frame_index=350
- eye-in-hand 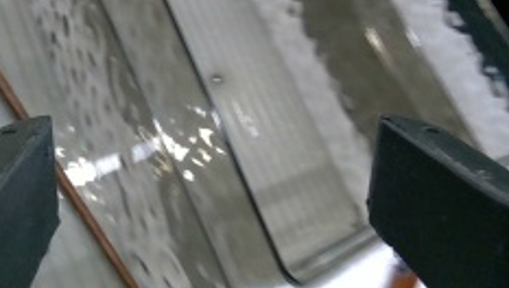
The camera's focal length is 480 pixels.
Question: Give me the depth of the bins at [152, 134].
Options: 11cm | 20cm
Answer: 20cm

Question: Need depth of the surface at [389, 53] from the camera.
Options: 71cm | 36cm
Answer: 36cm

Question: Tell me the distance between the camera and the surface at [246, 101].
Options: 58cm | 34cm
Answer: 34cm

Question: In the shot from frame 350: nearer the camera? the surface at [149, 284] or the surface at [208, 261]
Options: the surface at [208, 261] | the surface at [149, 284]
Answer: the surface at [208, 261]

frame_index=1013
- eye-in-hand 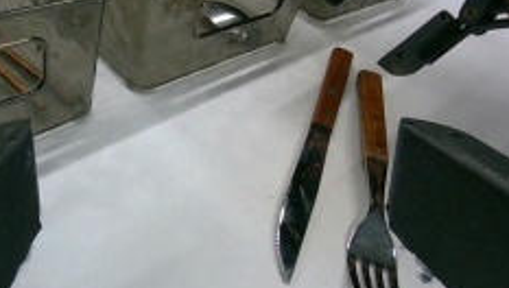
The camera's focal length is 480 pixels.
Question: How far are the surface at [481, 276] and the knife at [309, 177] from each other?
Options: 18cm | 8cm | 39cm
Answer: 18cm

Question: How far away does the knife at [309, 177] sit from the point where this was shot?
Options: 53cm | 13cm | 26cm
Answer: 26cm

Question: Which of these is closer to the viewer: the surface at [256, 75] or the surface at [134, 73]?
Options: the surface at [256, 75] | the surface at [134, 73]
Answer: the surface at [134, 73]

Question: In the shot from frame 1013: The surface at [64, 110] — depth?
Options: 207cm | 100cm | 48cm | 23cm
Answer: 23cm

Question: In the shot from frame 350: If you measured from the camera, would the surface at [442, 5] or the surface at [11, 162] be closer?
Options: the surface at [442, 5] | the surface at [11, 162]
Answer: the surface at [11, 162]

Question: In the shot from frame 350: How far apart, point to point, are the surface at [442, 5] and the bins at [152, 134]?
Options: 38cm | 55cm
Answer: 38cm

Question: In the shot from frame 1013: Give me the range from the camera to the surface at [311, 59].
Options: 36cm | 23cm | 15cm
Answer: 36cm

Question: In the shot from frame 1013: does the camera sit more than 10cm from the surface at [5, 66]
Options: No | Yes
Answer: Yes

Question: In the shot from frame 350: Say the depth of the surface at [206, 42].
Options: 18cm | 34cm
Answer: 34cm

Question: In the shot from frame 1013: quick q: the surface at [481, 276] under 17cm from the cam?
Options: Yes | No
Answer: Yes

